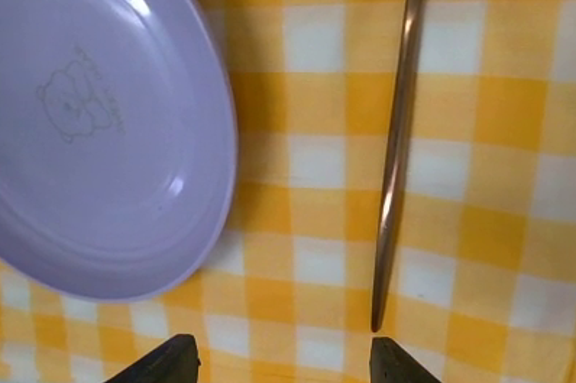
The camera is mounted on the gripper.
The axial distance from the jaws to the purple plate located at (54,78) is 6.7 inches.
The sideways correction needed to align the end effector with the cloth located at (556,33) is 3.6 inches to the right.
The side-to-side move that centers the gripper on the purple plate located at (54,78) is 4.6 inches to the left.
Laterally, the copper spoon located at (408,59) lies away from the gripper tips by 1.8 inches to the right.
